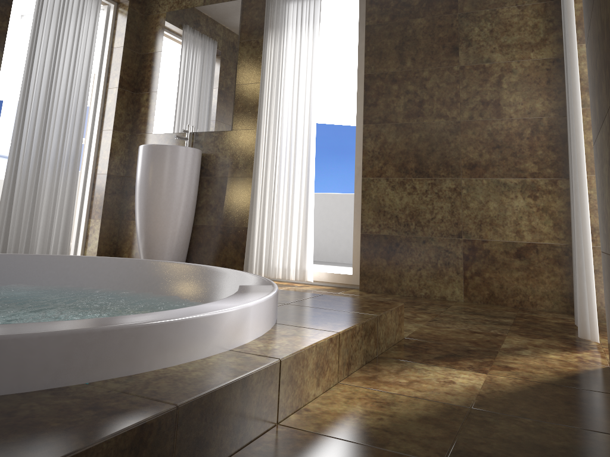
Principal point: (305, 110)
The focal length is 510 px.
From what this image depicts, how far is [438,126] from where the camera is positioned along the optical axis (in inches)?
128

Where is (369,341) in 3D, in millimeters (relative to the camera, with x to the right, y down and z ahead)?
(196, 710, 1575)

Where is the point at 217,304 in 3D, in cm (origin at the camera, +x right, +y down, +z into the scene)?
(-21, 46, 121)

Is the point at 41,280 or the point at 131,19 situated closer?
the point at 41,280

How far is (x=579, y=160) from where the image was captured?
207 centimetres

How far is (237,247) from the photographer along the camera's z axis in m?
3.68

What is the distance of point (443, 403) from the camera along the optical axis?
1229 mm

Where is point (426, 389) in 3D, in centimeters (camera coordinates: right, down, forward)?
(31, 72, 132)

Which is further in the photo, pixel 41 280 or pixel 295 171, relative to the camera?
pixel 295 171

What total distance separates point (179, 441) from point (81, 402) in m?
0.16

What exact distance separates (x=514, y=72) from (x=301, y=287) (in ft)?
6.18

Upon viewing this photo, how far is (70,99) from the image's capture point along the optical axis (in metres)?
3.77

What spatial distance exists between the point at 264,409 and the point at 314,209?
209 inches

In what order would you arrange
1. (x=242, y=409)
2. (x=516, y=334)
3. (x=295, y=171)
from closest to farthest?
(x=242, y=409) → (x=516, y=334) → (x=295, y=171)

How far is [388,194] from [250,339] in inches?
85.7

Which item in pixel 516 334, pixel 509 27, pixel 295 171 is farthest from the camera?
pixel 295 171

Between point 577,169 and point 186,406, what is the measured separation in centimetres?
184

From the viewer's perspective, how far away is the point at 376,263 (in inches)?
127

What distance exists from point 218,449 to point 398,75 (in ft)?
9.19

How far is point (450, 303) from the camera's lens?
2905 millimetres

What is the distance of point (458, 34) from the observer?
3324mm

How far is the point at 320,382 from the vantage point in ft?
4.09

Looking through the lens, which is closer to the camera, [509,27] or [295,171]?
[509,27]
